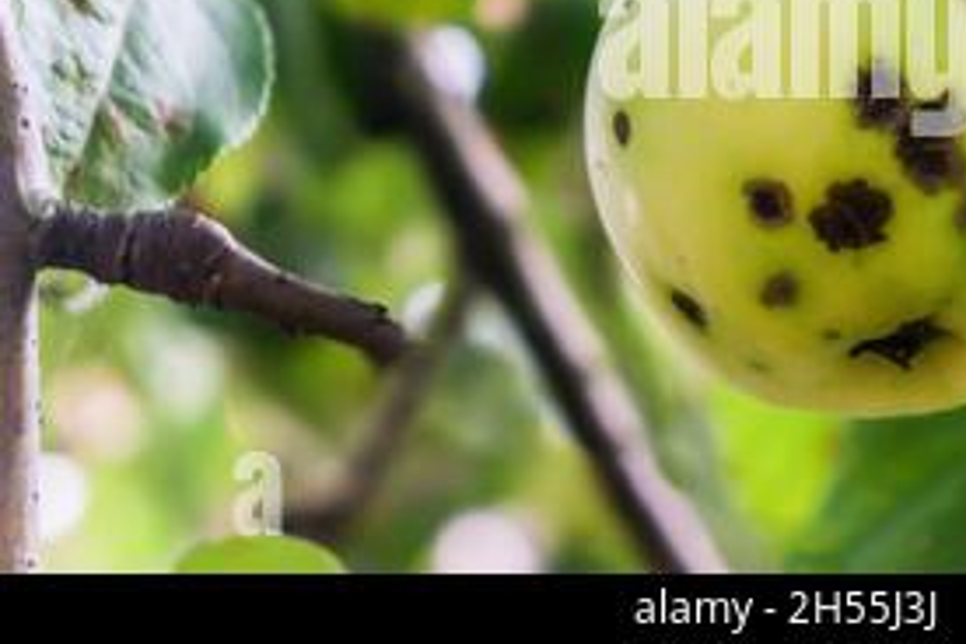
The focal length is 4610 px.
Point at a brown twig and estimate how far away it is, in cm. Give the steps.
Location: (208, 274)
Opposite edges: (40, 222), (404, 337)
Apparent size = √((404 − 40)² + (337 − 222)²) = 382 px
Real size ≈ 4.1 cm
Distance from the camera = focal length × real size ÷ apparent size = 4610 × 4.1 ÷ 382 = 49.5 cm
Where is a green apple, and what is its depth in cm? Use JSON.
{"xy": [852, 155], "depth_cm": 50.3}
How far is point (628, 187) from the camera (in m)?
0.52
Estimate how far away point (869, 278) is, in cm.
51.1
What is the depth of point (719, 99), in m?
0.51
